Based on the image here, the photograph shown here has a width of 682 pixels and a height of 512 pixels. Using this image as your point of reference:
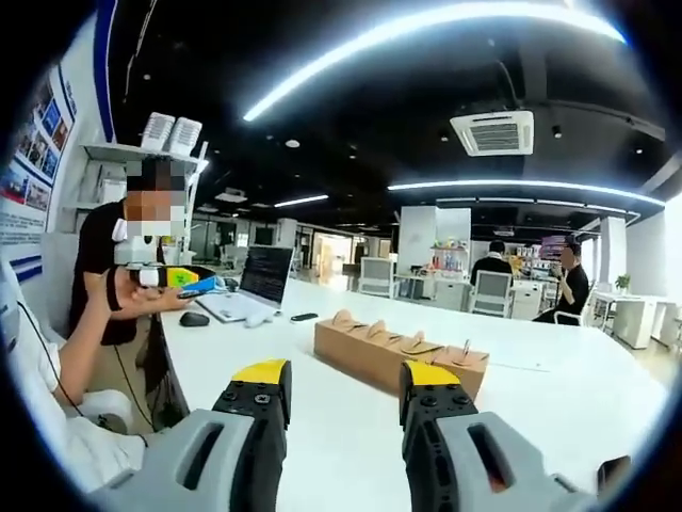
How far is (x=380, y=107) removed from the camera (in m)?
2.177

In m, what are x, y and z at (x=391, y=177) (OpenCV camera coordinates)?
(0.904, -1.554, 4.116)

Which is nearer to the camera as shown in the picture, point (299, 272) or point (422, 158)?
point (422, 158)

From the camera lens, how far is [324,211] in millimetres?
5209

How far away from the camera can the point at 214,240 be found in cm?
508.0

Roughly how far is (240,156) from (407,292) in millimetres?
4281

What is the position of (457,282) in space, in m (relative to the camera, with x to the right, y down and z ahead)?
(1.611, 0.352, 2.921)

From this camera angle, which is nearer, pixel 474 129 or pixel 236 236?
pixel 474 129

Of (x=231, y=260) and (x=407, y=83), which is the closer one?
(x=407, y=83)

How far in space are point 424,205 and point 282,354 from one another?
5325mm

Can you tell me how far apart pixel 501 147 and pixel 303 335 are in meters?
2.830

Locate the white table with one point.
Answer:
(597, 411)

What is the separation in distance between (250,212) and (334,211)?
6.986 ft

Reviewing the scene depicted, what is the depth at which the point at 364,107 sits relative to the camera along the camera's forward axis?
2.221 metres

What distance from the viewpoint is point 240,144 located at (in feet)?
10.124

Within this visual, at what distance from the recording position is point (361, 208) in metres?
5.209

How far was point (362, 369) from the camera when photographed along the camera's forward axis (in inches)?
16.69

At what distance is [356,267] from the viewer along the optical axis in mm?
5105
